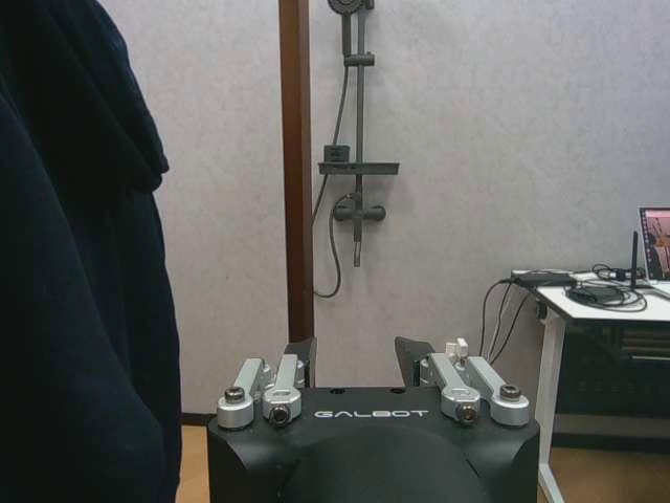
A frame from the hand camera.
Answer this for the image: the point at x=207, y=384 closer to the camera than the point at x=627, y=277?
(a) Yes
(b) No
b
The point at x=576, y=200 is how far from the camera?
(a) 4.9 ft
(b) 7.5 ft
a
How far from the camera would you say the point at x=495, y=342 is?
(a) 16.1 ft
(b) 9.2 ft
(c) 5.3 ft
c
